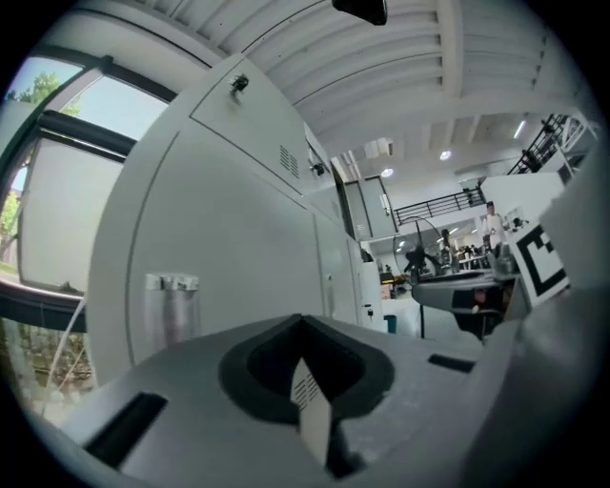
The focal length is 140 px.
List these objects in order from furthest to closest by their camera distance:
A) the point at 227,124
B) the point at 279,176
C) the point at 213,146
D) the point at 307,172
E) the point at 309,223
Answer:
the point at 307,172
the point at 309,223
the point at 279,176
the point at 227,124
the point at 213,146

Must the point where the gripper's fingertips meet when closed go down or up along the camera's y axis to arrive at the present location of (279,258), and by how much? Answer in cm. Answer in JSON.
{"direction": "up", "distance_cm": 3.2}

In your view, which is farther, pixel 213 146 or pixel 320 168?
pixel 320 168

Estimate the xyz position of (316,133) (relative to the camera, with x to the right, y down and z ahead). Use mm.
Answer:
(158, -1316, 1452)

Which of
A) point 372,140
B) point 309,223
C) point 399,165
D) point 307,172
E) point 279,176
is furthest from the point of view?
point 399,165

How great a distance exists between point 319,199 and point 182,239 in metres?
0.363

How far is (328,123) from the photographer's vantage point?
1.316m

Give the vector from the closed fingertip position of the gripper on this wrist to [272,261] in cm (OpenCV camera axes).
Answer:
(-5.1, -2.9, 8.1)

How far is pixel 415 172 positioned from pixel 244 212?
5985mm

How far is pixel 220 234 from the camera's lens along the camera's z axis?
0.435ft

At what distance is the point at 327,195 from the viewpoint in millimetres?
478

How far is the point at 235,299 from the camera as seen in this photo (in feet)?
0.432

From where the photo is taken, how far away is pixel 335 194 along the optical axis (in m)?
0.572

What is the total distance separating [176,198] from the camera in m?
0.097

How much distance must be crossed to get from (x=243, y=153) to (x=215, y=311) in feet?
0.664

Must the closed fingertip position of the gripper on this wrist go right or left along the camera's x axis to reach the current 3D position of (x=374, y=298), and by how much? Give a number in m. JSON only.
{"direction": "right", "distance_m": 0.425}

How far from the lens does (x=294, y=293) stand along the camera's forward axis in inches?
8.50

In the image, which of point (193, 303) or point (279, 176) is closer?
point (193, 303)

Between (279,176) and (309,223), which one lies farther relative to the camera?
(309,223)

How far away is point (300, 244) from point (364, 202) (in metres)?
0.700

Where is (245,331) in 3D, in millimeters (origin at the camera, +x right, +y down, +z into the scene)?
(-34, 51, 72)

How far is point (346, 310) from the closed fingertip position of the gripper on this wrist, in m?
0.347

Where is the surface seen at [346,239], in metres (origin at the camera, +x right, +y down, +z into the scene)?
(0.174, -0.018, 0.567)

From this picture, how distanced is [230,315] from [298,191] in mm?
266

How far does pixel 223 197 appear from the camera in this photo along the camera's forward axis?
0.466 feet

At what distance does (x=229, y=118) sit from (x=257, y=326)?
0.266 m

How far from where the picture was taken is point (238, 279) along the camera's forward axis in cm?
14.0
